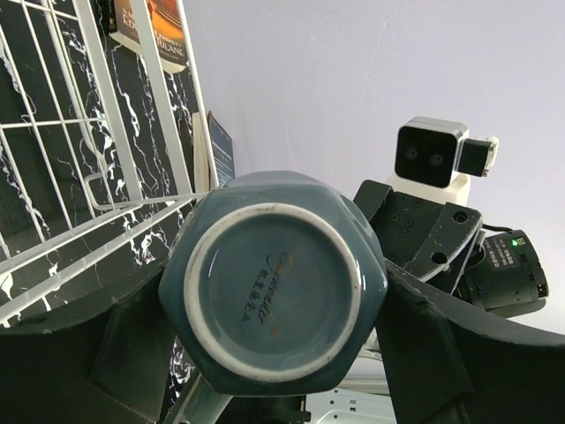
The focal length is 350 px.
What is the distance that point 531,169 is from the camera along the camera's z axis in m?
0.62

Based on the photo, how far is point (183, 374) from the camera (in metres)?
0.47

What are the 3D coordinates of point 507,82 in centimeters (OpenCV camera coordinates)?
(38.2, -22.7, 58.2)

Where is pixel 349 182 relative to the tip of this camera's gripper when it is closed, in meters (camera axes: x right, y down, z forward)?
(0.133, -0.085, 0.543)

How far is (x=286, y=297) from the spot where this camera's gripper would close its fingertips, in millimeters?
57

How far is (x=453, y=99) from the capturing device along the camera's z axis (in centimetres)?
60.7

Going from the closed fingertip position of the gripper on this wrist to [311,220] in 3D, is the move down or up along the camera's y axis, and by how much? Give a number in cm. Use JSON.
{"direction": "up", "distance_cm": 1.8}

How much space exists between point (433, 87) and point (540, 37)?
170 millimetres

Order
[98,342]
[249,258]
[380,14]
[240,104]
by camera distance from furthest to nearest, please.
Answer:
[240,104], [380,14], [249,258], [98,342]

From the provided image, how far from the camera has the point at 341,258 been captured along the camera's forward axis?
92mm

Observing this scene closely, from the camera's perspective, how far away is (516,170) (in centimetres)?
62.3

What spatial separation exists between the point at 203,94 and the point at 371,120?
0.33 meters

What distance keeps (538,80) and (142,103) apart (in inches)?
24.77

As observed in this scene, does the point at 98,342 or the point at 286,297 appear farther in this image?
the point at 286,297

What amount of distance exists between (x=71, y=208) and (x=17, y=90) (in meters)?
0.11

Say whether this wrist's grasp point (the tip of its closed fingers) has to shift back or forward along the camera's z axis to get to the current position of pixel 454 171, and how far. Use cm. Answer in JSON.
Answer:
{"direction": "forward", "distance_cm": 8.9}

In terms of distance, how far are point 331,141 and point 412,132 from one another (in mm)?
441

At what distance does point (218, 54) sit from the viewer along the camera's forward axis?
2.151 feet

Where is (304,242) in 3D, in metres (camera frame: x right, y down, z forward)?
(0.005, 0.007, 0.092)

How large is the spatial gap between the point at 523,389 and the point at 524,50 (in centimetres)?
69.0

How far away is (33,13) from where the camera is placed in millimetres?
302

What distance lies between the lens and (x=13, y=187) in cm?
26.9

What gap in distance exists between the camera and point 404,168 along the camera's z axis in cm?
25.4

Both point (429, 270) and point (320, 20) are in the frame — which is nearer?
point (429, 270)

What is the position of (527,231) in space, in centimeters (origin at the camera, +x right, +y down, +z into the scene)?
(46.6, 3.2, 65.1)

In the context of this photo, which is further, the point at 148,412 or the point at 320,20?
the point at 320,20

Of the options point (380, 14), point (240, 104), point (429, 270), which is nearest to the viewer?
point (429, 270)
